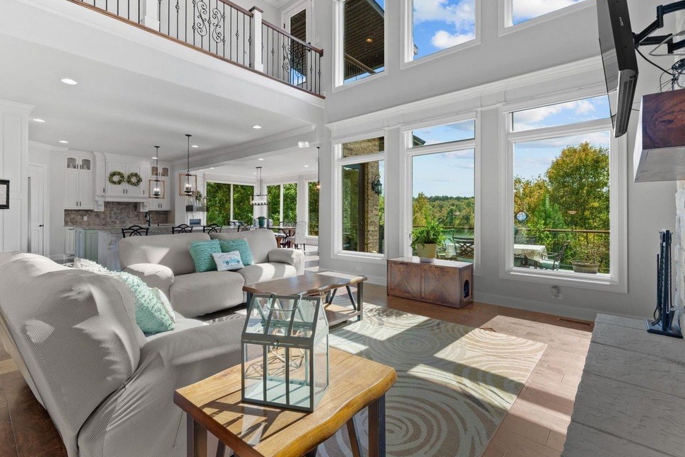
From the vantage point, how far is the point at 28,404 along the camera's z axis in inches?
89.9

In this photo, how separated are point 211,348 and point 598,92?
435 cm

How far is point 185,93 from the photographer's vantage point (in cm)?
473

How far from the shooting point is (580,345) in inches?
120

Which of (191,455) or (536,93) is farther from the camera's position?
(536,93)

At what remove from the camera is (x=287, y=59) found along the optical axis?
23.8 ft

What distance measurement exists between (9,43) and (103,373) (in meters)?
3.92

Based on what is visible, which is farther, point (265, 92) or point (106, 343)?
point (265, 92)

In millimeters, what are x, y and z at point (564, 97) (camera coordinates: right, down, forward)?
(2517, -1490, 3804)

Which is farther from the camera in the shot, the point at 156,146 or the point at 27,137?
the point at 156,146

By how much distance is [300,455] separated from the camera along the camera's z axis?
838 mm

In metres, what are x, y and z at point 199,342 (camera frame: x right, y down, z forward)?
(-0.57, 0.45, 1.47)

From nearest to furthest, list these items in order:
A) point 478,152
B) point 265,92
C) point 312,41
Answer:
point 478,152 < point 265,92 < point 312,41

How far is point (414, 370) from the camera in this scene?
104 inches

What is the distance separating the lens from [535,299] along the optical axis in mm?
4142

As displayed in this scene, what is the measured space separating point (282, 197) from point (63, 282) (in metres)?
12.3

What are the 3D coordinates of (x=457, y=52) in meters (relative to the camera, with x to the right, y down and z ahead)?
(1.62, -2.46, 4.73)

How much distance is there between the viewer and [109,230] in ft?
24.3

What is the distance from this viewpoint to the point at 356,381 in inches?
43.5

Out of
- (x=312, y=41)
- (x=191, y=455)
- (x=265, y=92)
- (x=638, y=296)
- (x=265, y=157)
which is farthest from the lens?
(x=265, y=157)

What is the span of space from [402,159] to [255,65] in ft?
8.72

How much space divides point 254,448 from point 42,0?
463 centimetres

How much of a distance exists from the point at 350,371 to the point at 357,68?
6195mm
